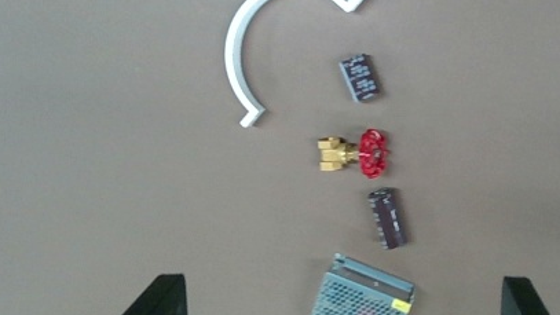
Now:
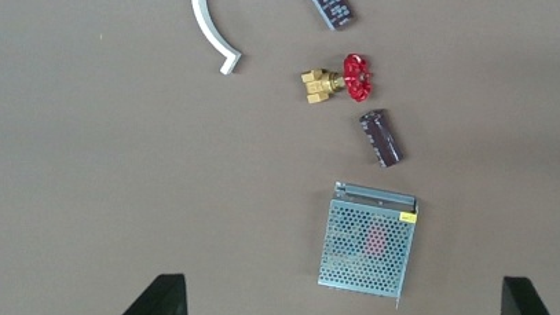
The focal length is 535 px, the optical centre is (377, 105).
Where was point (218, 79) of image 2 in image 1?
[237, 130]
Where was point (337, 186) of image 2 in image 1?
[336, 257]
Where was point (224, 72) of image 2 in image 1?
[244, 124]
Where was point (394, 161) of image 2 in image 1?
[396, 244]
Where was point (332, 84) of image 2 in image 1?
[346, 156]
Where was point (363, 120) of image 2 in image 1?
[372, 197]
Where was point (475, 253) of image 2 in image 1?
out of view
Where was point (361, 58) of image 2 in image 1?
[380, 134]
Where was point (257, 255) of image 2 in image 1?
[245, 312]
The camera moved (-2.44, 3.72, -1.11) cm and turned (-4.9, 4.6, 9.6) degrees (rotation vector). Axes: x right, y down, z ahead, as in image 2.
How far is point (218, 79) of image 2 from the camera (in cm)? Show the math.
Same point in image 1: (237, 130)
Lens distortion: small
With the camera's turn undone = (237, 130) rotated by (4.9, -4.6, -9.6) degrees = (193, 112)
Shift in y = 112 - 79 = 33 px
Pixels from centre = 112 - 105 = 7 px
Depth = (focal length * move down - pixels from centre * move ahead) / shift = (535 * 3.72 - 7 * (-1.11)) / 33 = (1990.2 - (-7.77)) / 33 = 1997.97 / 33 = 60.5 cm
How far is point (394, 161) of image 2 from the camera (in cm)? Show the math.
Same point in image 1: (396, 244)
Lens distortion: small
With the camera's turn undone = (396, 244) rotated by (4.9, -4.6, -9.6) degrees = (372, 195)
Shift in y = 195 - 161 = 34 px
Pixels from centre = 195 - 105 = 90 px
Depth = (focal length * move down - pixels from centre * move ahead) / shift = (535 * 3.72 - 90 * (-1.11)) / 34 = (1990.2 - (-99.9)) / 34 = 2090.1 / 34 = 61.5 cm
